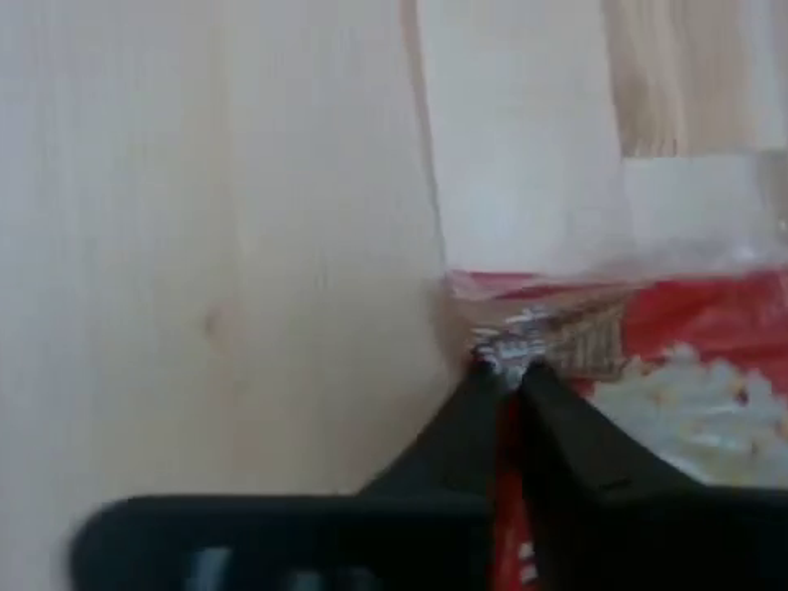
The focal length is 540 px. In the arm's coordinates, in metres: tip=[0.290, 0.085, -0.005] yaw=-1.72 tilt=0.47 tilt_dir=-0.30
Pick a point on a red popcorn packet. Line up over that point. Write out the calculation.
Red popcorn packet: at (747, 363)
Spot straight below the gripper: (496, 388)
Gap right in the image ≈ 0.055 m
Gap up in the image ≈ 0.006 m
Image right, in the arm's axes = (cos(yaw), sin(yaw)) = (cos(-1.72), sin(-1.72)) = (-0.149, -0.989)
Image up, in the arm's axes = (-sin(yaw), cos(yaw)) = (0.989, -0.149)
Move = gap right × image right + gap up × image up = 0.055 × (-0.149, -0.989) + 0.006 × (0.989, -0.149) = (-0.002, -0.055) m
Goal = tip + move = (0.290, 0.085) + (-0.002, -0.055) = (0.288, 0.030) m
Distance to move = √((-0.002)² + (-0.055)²) = 0.055 m
Already lined up (within 0.02 m)? 0.055 ≥ 0.02, so no
